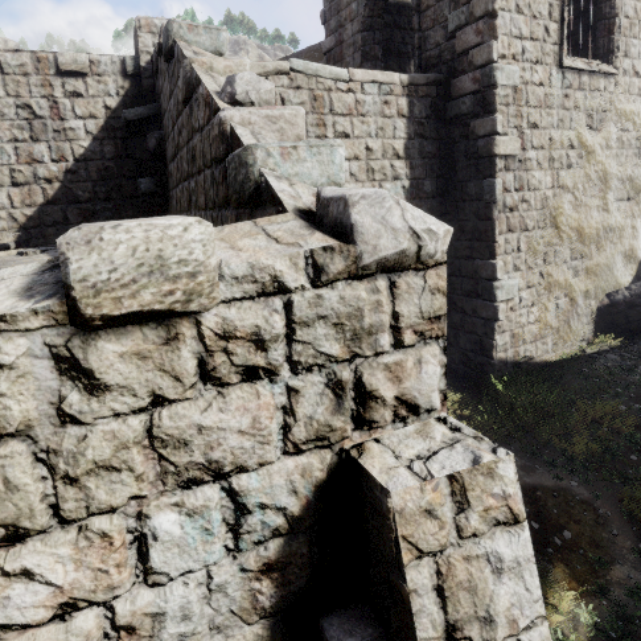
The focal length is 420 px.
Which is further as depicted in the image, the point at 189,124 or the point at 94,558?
the point at 189,124

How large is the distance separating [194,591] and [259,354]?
1329mm

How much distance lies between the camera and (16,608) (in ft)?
6.63

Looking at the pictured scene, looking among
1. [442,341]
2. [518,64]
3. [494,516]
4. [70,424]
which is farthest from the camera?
[518,64]

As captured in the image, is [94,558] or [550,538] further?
[550,538]

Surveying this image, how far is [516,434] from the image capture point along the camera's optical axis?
7.98 metres

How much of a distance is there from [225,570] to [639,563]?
603cm

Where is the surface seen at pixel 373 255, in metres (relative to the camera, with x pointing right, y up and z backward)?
(0.29, 0.37, -2.35)

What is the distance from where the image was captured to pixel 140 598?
2.27 metres

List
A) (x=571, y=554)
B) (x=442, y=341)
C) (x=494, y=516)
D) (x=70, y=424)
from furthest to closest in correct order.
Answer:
1. (x=571, y=554)
2. (x=442, y=341)
3. (x=494, y=516)
4. (x=70, y=424)

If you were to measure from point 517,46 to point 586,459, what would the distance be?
7.60 m

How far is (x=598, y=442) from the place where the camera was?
306 inches

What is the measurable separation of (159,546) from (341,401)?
121 cm

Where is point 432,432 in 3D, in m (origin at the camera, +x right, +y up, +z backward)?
(0.68, -0.67, -2.70)

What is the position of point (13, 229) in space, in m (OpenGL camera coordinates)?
(-7.01, 2.09, -9.17)

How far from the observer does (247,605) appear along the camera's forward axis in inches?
101

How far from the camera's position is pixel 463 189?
8.95 metres

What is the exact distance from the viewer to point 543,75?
8.40 meters

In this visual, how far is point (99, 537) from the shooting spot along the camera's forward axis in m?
2.11

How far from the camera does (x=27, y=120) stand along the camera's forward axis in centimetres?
880

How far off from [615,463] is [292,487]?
7.15 metres

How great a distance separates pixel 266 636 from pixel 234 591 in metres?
0.41

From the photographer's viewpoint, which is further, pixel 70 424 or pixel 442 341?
pixel 442 341
